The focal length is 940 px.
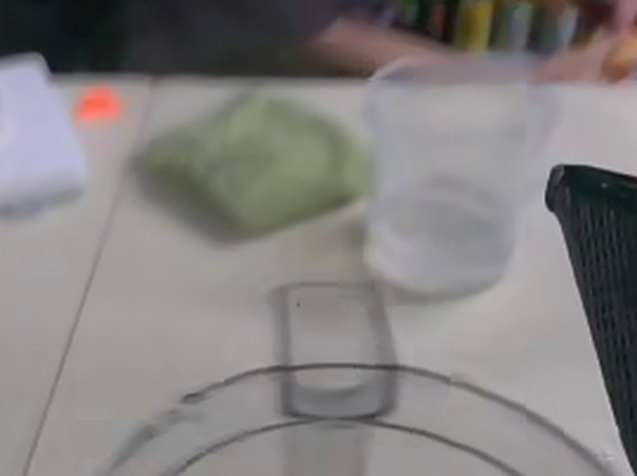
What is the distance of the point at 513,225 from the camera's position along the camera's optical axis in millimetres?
563

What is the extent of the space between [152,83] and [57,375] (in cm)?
32.9

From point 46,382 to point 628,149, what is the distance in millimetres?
427

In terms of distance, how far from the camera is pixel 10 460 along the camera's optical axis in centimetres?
43.7

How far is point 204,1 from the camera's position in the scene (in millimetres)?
927

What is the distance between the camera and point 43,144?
61.1 centimetres

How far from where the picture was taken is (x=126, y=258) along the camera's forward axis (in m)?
0.557

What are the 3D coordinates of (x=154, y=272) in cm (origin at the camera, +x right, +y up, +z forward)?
(-9.7, -2.0, 54.8)

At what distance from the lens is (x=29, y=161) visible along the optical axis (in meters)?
0.595

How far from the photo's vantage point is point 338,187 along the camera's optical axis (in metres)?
0.606

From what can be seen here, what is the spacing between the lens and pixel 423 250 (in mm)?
566

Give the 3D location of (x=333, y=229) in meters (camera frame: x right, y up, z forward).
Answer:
(0.008, 0.006, 0.585)

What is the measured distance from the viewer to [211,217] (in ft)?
1.941

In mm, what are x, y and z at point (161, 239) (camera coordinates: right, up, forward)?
(-97, -1, 572)
